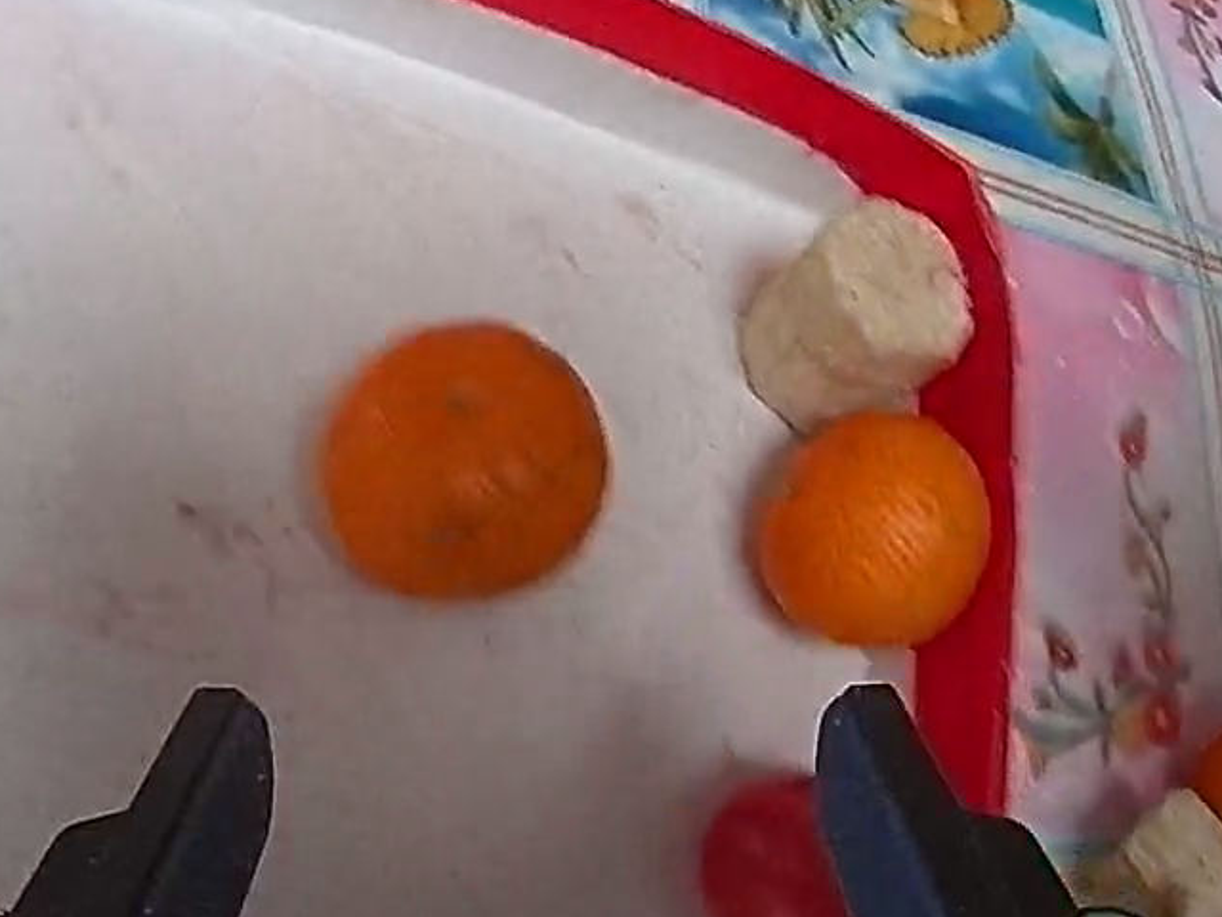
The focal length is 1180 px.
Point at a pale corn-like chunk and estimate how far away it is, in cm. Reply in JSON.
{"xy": [860, 314], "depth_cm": 16.8}
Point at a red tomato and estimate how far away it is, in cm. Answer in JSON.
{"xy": [764, 883], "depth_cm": 14.1}
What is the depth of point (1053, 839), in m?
0.184
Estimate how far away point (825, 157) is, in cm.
20.3
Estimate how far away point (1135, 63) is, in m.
0.284
